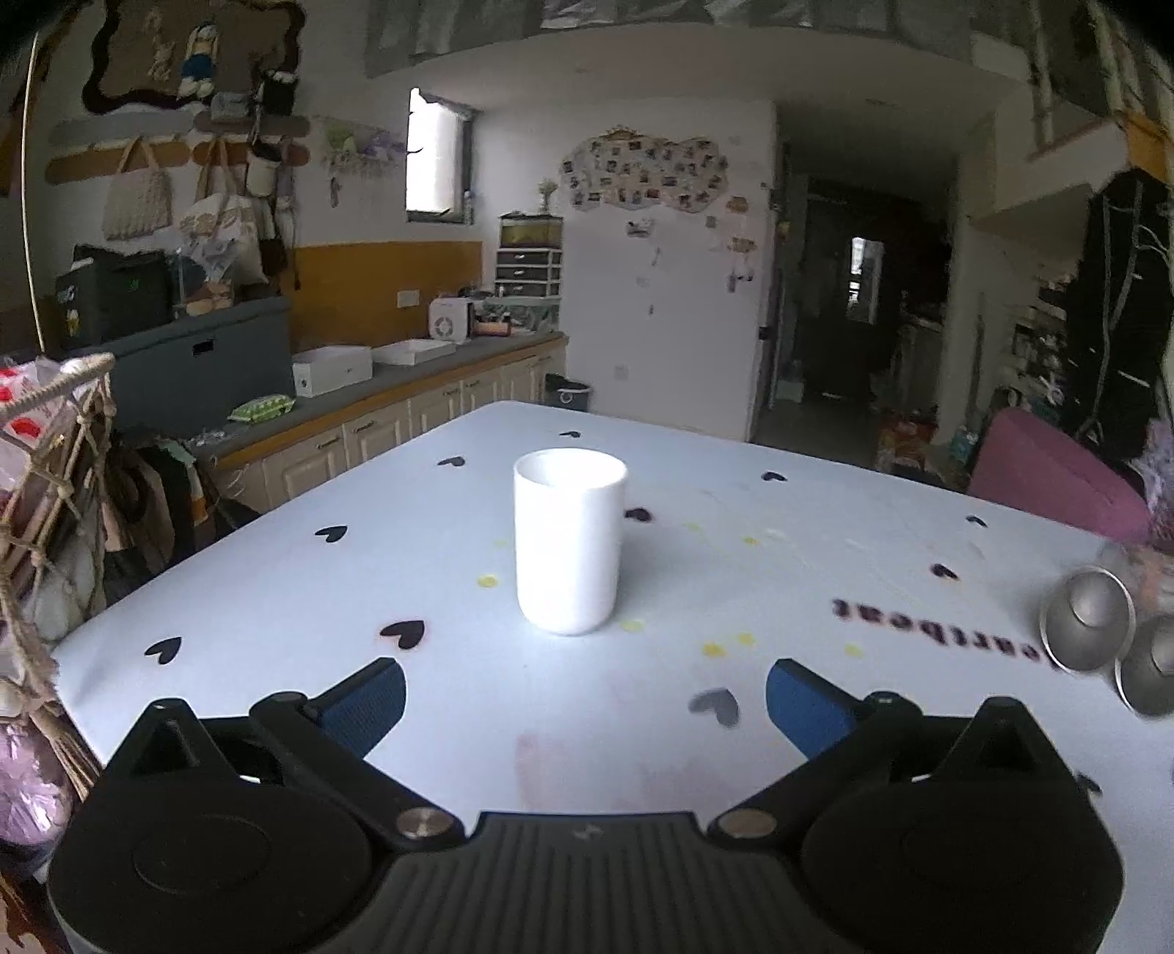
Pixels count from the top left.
Before I do anything, I need to know how wide the white cup at x=569, y=540 is. I need it in millimetres. A rough figure will do.
=> 60
Please, the length of the white cup at x=569, y=540 in millimetres? A rough figure will do.
=> 112
What's the distance from my viewpoint to the pale blue table at x=844, y=558 in millimetres? A rough figure will do.
=> 425
how far the pale blue table at x=844, y=558 from the white cup at x=569, y=540
I need it in millimetres. A rough figure will do.
=> 264
